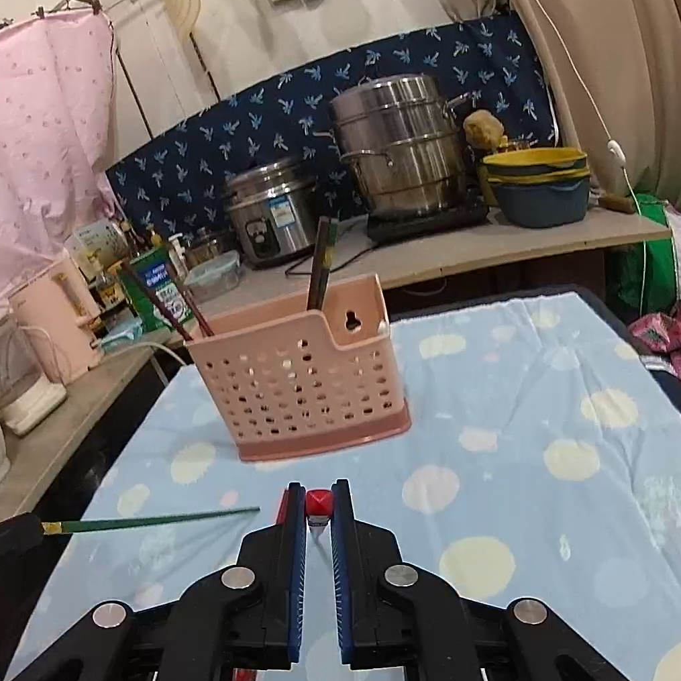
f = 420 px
Query: Which way should the navy patterned cloth at (168, 186) slide to reach the farther side edge of the photo, right or left?
[A] right
[B] left
Result: A
Query: Rotate the picture 90 degrees clockwise: which edge, bottom or top, is the navy patterned cloth at (168, 186) now closer to?
[A] bottom
[B] top
Result: B
Query: If you covered the right half of this photo with your hand, would most of the light blue spotted cloth at (549, 474) still be visible?
[A] no
[B] yes
Result: A
Query: From the point of view of a person staring straight into this camera, is the light blue spotted cloth at (549, 474) toward their right or left?
[A] right
[B] left
Result: B
